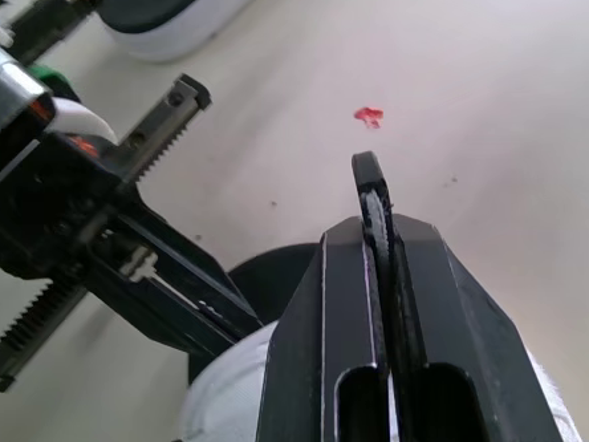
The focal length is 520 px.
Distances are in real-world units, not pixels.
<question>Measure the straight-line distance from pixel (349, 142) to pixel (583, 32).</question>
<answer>Estimated: 9.7 cm.</answer>
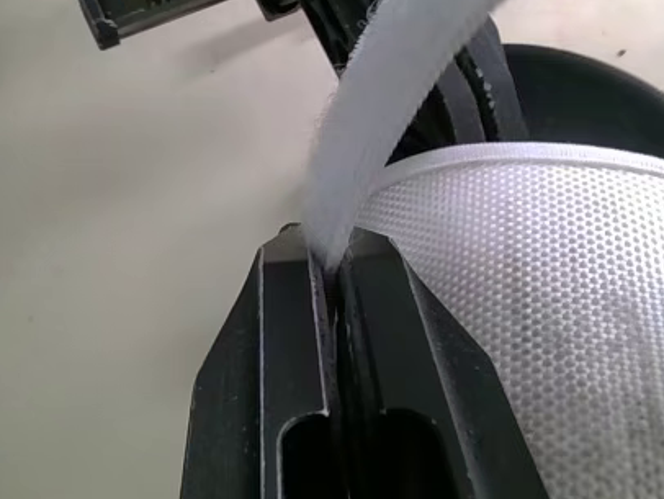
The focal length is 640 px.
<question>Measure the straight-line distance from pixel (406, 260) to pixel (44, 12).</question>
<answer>Estimated: 16.1 cm.</answer>
